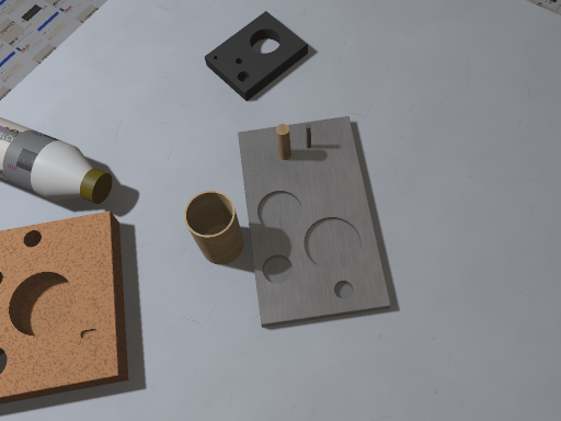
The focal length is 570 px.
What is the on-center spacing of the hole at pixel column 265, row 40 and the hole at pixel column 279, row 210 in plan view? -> 19 cm
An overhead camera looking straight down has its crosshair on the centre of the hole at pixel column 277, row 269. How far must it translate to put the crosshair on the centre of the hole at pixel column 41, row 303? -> 20 cm
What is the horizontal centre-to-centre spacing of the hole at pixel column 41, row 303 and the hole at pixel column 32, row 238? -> 6 cm
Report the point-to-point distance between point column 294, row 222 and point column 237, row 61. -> 19 cm
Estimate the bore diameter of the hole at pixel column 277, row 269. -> 3 cm
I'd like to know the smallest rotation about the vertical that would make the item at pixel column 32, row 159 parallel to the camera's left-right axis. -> 24 degrees
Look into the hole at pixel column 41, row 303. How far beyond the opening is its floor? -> 2 cm
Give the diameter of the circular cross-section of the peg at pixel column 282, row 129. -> 1 cm
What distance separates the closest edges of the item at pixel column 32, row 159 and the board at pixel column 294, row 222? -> 12 cm
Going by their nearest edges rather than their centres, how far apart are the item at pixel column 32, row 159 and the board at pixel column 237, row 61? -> 15 cm
